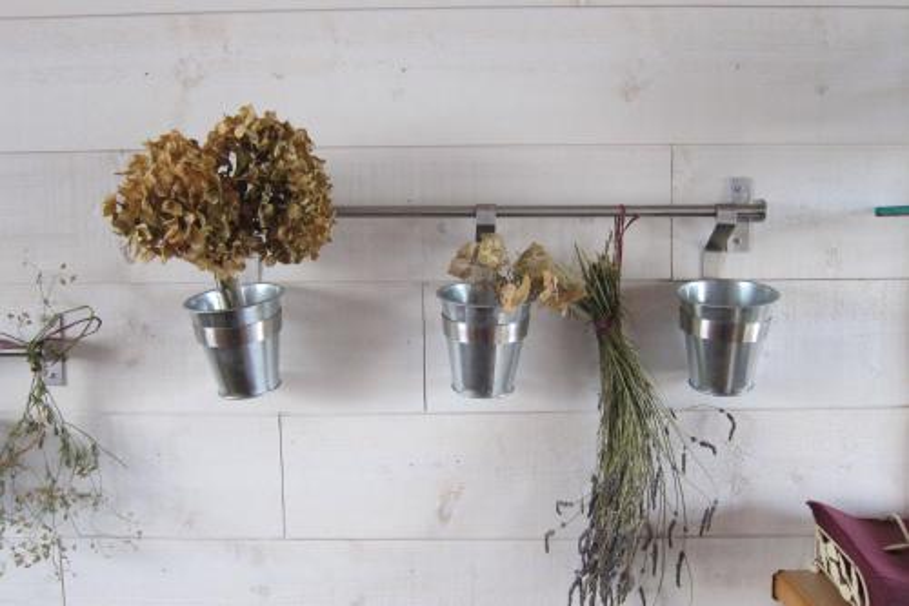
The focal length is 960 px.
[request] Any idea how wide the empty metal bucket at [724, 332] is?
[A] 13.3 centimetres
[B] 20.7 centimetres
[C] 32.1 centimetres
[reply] A
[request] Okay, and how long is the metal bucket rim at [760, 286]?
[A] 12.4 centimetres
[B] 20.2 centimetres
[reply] A
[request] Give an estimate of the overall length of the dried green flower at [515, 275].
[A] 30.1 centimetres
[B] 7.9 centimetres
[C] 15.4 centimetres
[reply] C
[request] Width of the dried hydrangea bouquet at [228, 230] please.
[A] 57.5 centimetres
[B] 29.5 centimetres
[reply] B
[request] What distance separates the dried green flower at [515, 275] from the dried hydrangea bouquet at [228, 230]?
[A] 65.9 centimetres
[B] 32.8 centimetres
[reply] B
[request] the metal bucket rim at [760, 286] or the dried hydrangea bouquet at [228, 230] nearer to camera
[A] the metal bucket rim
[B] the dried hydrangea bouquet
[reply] B
